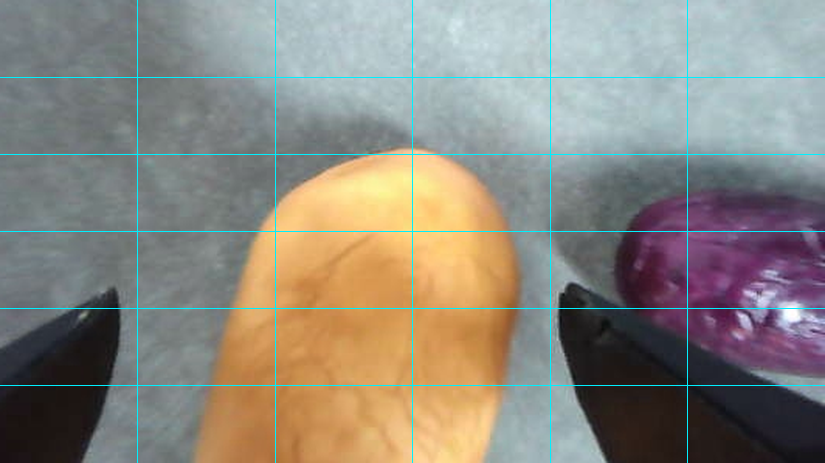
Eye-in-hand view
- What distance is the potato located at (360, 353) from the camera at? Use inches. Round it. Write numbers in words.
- five inches
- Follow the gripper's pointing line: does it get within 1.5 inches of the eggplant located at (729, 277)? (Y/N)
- N
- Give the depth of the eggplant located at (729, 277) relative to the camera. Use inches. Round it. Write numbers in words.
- six inches
